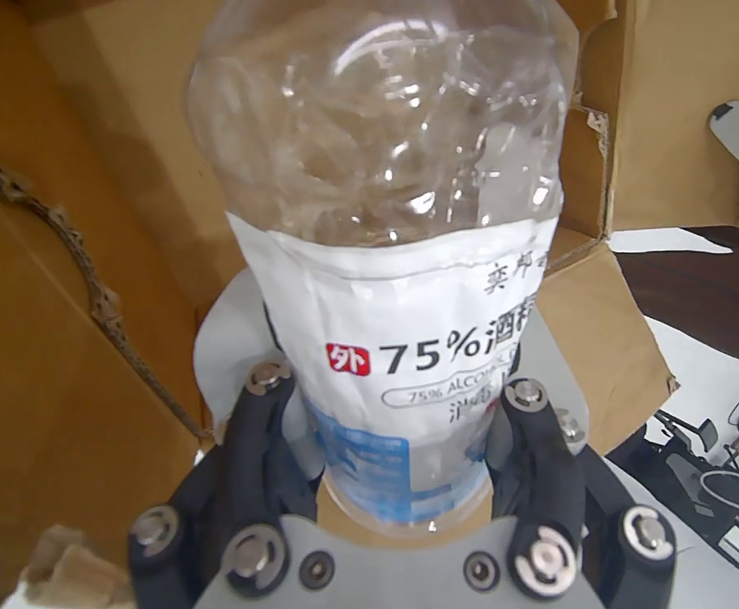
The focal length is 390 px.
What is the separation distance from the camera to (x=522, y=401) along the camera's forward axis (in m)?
0.089

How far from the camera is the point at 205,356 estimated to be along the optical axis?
110 mm

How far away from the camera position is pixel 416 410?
82mm

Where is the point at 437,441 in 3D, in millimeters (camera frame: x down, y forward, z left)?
(32, 90, -16)

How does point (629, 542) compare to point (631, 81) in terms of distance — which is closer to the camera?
point (629, 542)

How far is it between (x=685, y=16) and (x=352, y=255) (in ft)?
0.844

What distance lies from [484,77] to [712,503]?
2085 millimetres

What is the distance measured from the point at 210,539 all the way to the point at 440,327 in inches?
2.22

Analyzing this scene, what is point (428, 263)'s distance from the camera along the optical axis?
63mm

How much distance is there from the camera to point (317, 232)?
65 millimetres

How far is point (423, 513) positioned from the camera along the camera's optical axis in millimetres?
109

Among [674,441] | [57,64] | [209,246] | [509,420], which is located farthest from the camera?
[674,441]

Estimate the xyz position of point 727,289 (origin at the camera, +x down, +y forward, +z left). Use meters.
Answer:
(-0.028, 0.630, -0.651)

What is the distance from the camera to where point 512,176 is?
6.3cm

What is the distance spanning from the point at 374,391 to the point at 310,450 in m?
0.033

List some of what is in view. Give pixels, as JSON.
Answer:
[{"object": "clear plastic bottle", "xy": [384, 191]}]

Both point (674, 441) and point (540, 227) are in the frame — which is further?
point (674, 441)

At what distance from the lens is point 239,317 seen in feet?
0.377
